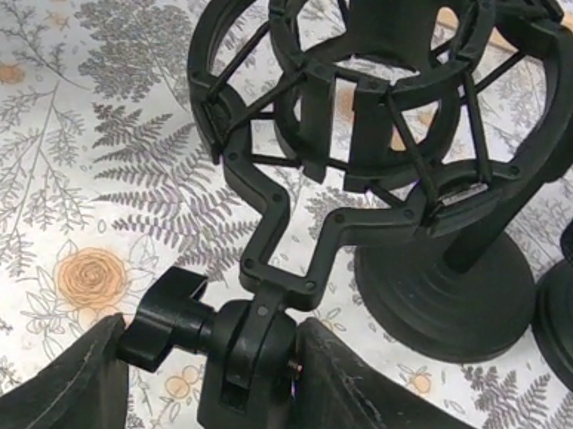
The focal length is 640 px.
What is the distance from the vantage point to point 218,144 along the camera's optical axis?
152 millimetres

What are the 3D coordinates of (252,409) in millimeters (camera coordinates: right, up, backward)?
(-7, -41, -134)

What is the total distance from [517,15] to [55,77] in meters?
0.344

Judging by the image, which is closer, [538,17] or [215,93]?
[215,93]

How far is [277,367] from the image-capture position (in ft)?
0.429

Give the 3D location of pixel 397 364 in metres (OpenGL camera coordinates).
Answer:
(0.061, -0.085, -0.363)

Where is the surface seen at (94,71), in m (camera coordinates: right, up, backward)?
(-0.137, 0.101, -0.447)

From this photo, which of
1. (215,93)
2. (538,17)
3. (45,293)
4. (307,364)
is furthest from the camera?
(45,293)

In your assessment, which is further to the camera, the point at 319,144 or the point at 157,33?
the point at 157,33

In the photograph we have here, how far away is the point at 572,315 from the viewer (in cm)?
39.2

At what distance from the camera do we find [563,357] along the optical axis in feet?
1.243

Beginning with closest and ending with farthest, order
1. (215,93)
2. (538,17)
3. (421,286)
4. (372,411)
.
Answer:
(372,411) → (215,93) → (538,17) → (421,286)

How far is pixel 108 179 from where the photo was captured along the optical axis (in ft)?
1.292

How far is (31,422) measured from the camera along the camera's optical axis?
0.081 metres

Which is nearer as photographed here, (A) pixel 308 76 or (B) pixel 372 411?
(B) pixel 372 411

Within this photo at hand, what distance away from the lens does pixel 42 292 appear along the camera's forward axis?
33.7cm

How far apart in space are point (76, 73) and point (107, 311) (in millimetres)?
190

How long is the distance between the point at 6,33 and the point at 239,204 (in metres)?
0.219

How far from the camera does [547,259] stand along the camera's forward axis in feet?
1.428

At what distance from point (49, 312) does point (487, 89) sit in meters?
0.376

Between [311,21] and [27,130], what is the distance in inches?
9.83

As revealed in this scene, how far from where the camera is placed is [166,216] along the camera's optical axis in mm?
386

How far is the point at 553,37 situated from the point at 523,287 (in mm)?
253
